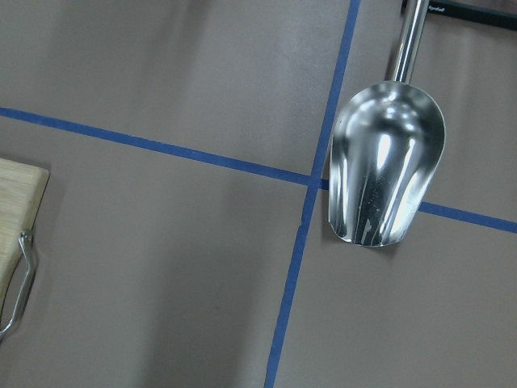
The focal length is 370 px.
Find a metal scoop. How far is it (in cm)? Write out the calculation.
Pixel: (388, 141)
Edge pixels: (338, 115), (444, 129)
Size in the image = √((444 - 338)² + (129 - 115)²) = 107 px
Actual size ≈ 9.0 cm
Depth = focal length × actual size / size in the image = 370 × 9.0 / 107 = 31.1 cm
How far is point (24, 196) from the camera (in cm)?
35.6
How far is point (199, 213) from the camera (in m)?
0.36
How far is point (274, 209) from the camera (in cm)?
35.7
